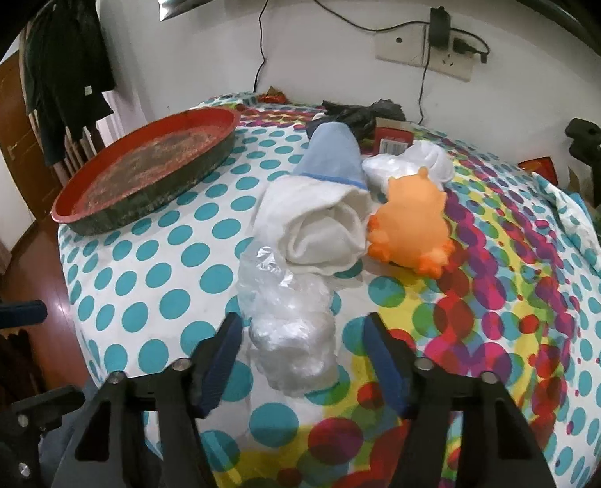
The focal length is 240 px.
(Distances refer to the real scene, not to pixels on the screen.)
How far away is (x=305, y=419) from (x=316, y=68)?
0.527 metres

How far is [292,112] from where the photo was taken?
1.339ft

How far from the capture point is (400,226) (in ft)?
0.435

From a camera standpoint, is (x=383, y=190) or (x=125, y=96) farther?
(x=125, y=96)

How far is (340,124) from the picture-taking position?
21.5 cm

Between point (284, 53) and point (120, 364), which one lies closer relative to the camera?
point (120, 364)

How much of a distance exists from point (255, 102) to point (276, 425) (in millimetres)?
569

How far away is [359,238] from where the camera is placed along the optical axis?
132 millimetres

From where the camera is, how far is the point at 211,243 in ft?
0.593

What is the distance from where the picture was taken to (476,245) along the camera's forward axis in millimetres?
166

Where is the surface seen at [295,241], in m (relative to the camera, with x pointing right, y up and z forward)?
(-0.002, 0.001, 0.120)

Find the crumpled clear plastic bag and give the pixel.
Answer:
(288, 326)

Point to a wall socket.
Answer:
[423, 49]

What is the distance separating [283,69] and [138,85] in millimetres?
752

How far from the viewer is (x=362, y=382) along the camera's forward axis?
106mm

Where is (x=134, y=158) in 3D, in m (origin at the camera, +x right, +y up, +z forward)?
(-0.301, 0.159, 0.341)

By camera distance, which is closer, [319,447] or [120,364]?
[319,447]

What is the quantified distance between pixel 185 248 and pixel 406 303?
0.167 meters

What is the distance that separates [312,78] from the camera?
16.14 inches
